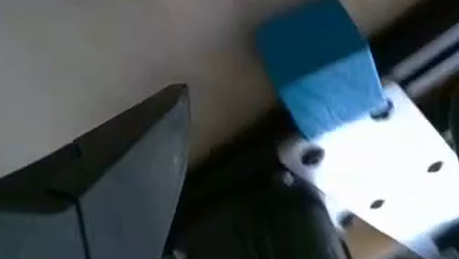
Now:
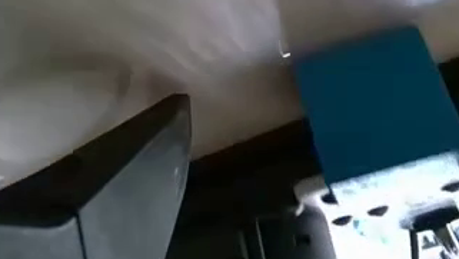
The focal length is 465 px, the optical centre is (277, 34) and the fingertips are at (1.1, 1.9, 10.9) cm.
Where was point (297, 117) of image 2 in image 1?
[271, 94]
